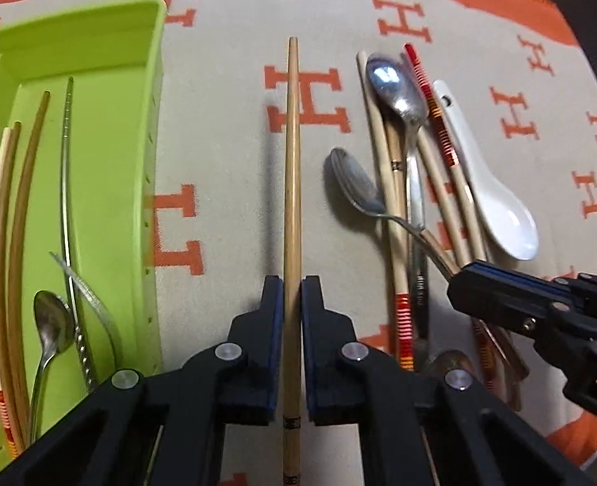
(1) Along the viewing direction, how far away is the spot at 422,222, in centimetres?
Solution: 17.4 centimetres.
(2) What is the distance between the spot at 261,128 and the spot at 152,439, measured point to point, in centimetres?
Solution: 15.2 centimetres.
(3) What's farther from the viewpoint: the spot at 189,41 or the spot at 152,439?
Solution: The spot at 189,41.
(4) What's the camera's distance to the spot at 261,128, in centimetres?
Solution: 17.1 centimetres.
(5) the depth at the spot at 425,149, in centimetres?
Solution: 18.5 centimetres.
